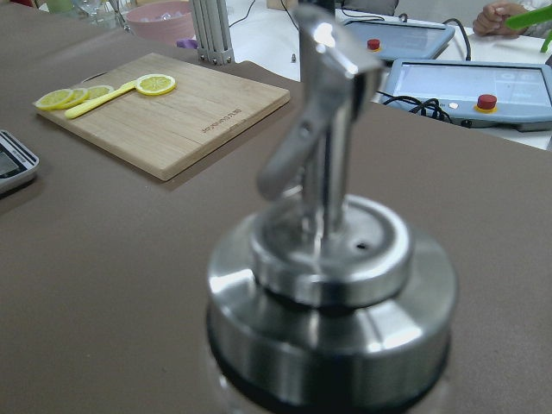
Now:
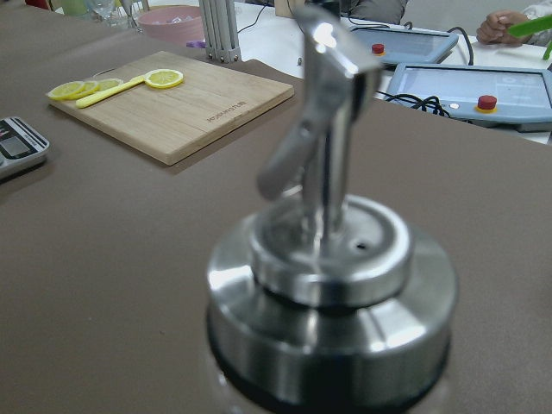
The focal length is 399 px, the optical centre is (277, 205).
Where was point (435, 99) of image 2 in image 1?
[435, 101]
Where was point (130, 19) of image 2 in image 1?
[118, 15]
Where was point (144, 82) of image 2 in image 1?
[135, 89]
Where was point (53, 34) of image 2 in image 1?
[38, 35]
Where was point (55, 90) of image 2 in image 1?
[43, 99]
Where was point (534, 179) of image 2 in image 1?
[540, 191]
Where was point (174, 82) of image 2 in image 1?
[166, 88]
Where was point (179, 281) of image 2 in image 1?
[180, 312]
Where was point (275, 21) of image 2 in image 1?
[267, 13]
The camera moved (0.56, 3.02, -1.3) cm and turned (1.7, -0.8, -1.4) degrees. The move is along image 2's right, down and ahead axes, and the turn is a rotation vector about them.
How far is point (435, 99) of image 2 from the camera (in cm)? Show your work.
In image 1: (435, 101)
Lens distortion: small
Corrected for the turn = (435, 101) rotated by (-1.7, 0.8, 1.4) degrees = (443, 117)
Parallax in y = 117 - 99 = 18 px
Pixels from centre = 117 - 205 = -88 px
Depth = (focal length * move down - pixels from centre * move ahead) / parallax = (399 * 3.02 - (-88) * (-1.3)) / 18 = (1204.98 - 114.4) / 18 = 1090.58 / 18 = 60.6 cm
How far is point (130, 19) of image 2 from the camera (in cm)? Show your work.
In image 1: (118, 15)
Lens distortion: small
Corrected for the turn = (118, 15) rotated by (-1.7, 0.8, 1.4) degrees = (131, 27)
Parallax in y = 27 - 19 = 8 px, too small to triangulate
Depth by eye ≈ 129.2 cm
